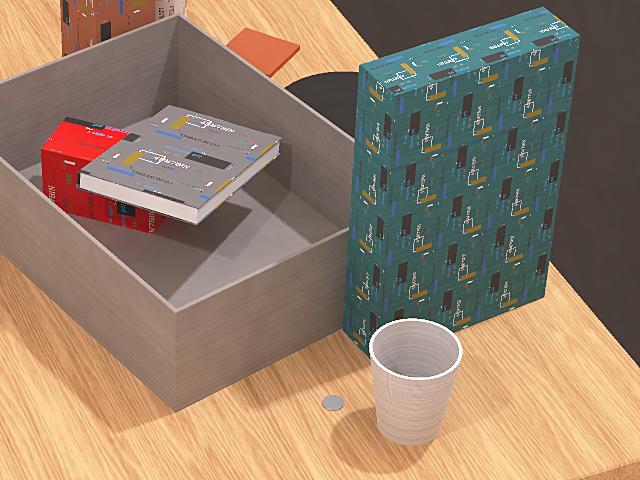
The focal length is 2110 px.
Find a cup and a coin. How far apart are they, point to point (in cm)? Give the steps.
Cup: at (395, 372), depth ~ 193.7 cm
Coin: at (333, 402), depth ~ 195.4 cm
Offset across the image ~ 6.4 cm
Depth offset = 195.4 - 193.7 = 1.7 cm
Distance = sqrt(offset across the image**2 + depth offset**2) = sqrt(6.4**2 + 1.7**2) = 6.6 cm
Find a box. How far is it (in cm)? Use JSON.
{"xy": [458, 175], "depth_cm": 191.7}
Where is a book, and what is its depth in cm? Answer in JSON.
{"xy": [180, 164], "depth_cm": 205.4}
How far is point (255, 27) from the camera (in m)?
2.46
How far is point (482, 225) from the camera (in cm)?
197.5
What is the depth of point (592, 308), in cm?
276.1
